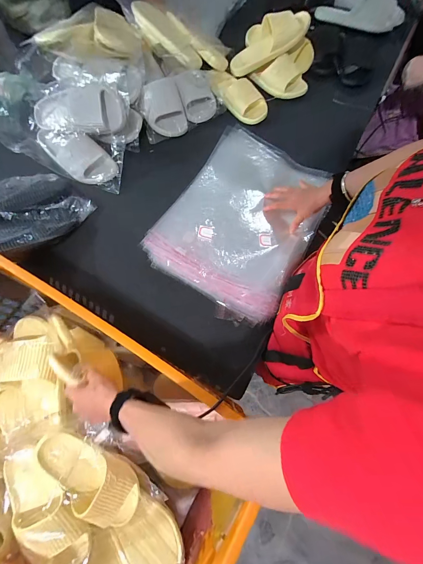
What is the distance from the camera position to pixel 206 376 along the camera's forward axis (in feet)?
1.76

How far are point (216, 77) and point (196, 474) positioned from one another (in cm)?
98.0

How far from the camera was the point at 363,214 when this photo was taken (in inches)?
9.98

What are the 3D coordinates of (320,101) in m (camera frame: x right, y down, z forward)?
(0.344, -0.569, 0.804)

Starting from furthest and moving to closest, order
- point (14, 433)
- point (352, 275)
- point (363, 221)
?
point (14, 433), point (363, 221), point (352, 275)

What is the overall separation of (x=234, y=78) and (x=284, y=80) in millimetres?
155

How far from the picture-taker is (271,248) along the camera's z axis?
60.2 centimetres

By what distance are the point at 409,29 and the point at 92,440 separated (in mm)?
1551

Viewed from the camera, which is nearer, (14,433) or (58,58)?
(14,433)

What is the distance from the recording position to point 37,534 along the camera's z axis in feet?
1.47

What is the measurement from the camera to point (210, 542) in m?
0.43

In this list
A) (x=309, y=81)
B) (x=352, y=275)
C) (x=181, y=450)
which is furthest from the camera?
(x=309, y=81)

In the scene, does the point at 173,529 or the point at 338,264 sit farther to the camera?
the point at 173,529

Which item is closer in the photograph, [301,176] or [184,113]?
[301,176]

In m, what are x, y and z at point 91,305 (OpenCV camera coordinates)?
(-0.281, 0.056, 0.595)

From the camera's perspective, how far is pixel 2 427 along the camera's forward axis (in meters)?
0.55

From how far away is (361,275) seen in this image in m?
0.21

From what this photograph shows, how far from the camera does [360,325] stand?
201mm

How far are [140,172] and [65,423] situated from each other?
2.119 ft

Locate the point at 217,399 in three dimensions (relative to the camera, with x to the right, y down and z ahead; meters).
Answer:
(0.010, 0.188, 0.406)

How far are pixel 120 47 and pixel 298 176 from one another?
57.3cm

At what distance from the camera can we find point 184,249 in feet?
1.91

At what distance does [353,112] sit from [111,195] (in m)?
0.81
